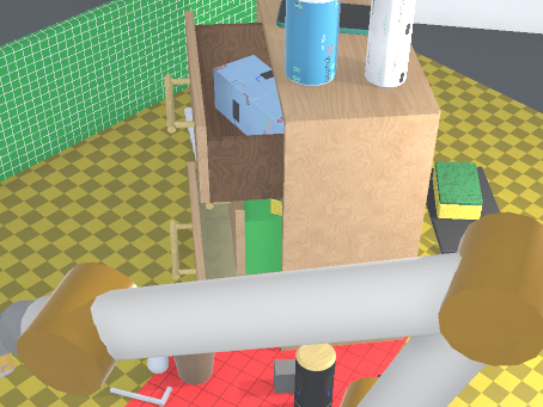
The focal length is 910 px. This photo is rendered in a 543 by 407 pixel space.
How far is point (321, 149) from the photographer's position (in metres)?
1.12

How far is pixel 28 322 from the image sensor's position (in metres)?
1.03

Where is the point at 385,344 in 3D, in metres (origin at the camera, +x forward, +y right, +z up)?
(1.372, 0.175, -0.216)

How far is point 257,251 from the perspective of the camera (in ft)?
4.11

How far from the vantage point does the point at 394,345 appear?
137.0cm

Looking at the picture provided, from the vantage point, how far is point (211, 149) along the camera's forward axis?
1.13 meters

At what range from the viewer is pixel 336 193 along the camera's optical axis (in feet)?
3.85

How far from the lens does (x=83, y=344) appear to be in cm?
94.7

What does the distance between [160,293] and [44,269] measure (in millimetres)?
593

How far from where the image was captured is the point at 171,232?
1447mm

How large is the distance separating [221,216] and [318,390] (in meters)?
0.46

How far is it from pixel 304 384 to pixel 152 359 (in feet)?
0.81

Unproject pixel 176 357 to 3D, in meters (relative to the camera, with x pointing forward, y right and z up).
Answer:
(1.276, -0.134, -0.217)

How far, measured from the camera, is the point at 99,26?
1664 millimetres

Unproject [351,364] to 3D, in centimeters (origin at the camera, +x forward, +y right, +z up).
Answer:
(134.1, 11.9, -24.2)
